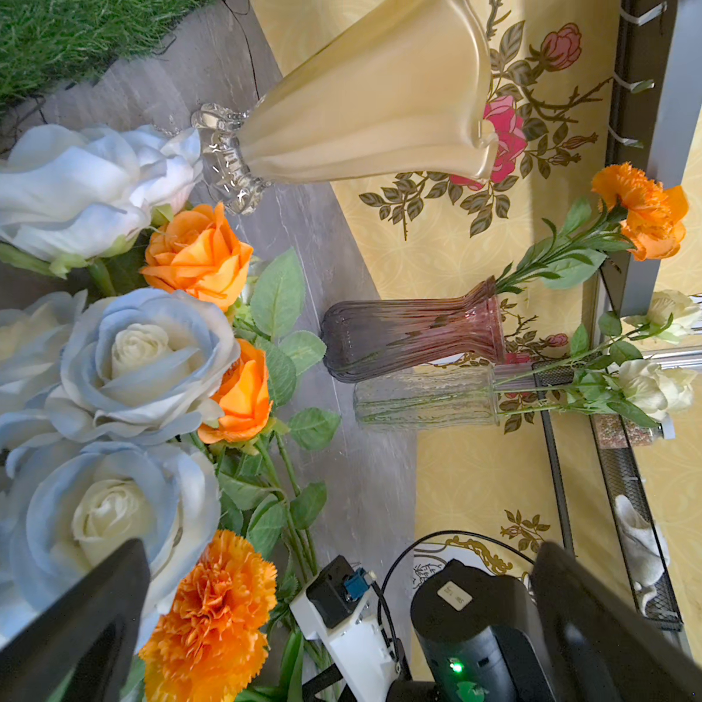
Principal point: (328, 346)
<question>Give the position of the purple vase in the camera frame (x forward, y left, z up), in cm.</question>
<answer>(48.5, -5.7, 0.3)</answer>
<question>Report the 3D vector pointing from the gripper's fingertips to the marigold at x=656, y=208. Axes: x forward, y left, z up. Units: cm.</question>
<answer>(21.7, -25.8, 14.9)</answer>
